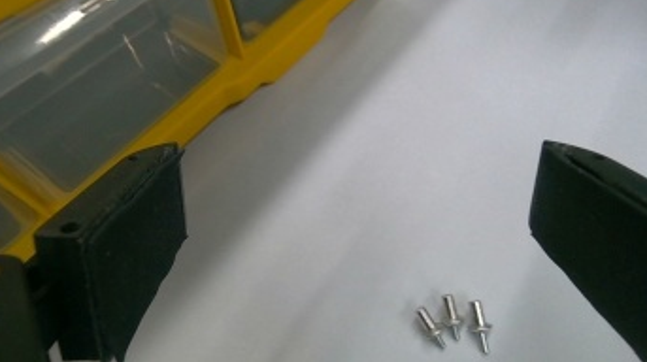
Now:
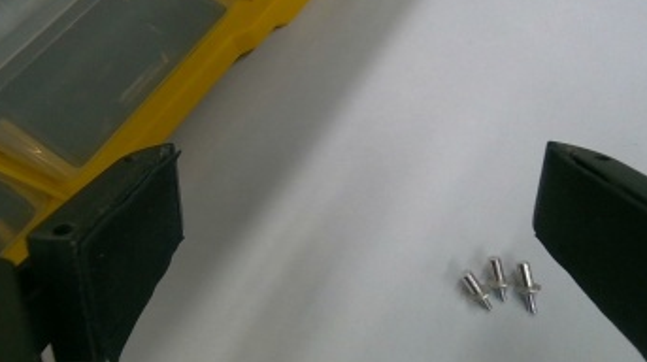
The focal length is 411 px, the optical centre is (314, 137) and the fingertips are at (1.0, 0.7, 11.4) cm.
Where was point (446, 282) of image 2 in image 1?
[402, 319]
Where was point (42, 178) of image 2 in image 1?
[35, 198]
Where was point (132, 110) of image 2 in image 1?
[124, 145]
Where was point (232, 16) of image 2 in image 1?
[224, 70]
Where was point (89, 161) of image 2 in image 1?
[78, 186]
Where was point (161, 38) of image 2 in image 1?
[159, 87]
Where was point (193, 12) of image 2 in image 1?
[190, 65]
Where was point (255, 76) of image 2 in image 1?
[240, 125]
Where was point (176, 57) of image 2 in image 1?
[170, 104]
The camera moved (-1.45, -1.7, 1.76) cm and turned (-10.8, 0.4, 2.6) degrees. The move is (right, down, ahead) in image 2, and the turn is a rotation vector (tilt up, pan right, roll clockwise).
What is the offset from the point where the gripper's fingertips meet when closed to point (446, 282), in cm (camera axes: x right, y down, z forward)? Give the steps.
Match in image 1: (402, 319)
Lens distortion: small
With the camera's turn undone = (402, 319) rotated by (10.8, -0.4, -2.6) degrees = (400, 229)
Shift in y = 229 - 282 = -53 px
Pixels from centre = 229 - 137 = 92 px
Depth = (focal length * move down - pixels from centre * move ahead) / shift = (411 * (-1.7) - 92 * 1.76) / (-53) = (-698.7 - 161.92) / (-53) = -860.62 / (-53) = 16.2 cm
Right of the camera = (x - centre x) * depth / focal length = (446 - 314) * 16.2 / 411 = 5.2 cm
Down from the camera = (y - centre y) * depth / focal length = (282 - 137) * 16.2 / 411 = 5.7 cm
Offset = (right, down, depth) - fingertips = (5.2, 5.7, 16.2) - (1.0, 0.7, 11.4) = (4.2, 5.0, 4.8) cm
Would closing now pinch that exact spot? no
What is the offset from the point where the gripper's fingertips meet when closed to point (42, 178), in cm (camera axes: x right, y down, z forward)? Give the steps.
Match in image 1: (35, 198)
Lens distortion: small
With the camera's turn undone = (35, 198) rotated by (10.8, -0.4, -2.6) degrees = (36, 133)
Shift in y = 133 - 178 = -45 px
Pixels from centre = 133 - 137 = -4 px
Depth = (focal length * move down - pixels from centre * move ahead) / shift = (411 * (-1.7) - (-4) * 1.76) / (-45) = (-698.7 - (-7.04)) / (-45) = -691.66 / (-45) = 15.4 cm
Right of the camera = (x - centre x) * depth / focal length = (42 - 314) * 15.4 / 411 = -10.2 cm
Down from the camera = (y - centre y) * depth / focal length = (178 - 137) * 15.4 / 411 = 1.5 cm
Offset = (right, down, depth) - fingertips = (-10.2, 1.5, 15.4) - (1.0, 0.7, 11.4) = (-11.2, 0.8, 4.0) cm
Would closing now pinch that exact spot? no
